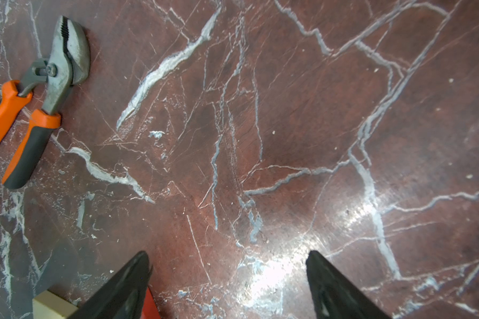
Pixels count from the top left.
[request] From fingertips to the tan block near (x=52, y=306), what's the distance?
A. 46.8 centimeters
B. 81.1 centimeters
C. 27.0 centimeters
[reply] C. 27.0 centimeters
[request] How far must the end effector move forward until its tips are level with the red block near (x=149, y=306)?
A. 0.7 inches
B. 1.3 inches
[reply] B. 1.3 inches
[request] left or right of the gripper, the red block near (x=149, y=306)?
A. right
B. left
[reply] B. left
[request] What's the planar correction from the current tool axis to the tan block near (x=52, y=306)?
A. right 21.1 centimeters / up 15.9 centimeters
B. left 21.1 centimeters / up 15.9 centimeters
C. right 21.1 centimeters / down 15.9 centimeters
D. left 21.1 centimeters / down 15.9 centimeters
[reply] D. left 21.1 centimeters / down 15.9 centimeters
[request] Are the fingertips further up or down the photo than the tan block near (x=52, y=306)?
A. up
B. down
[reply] A. up
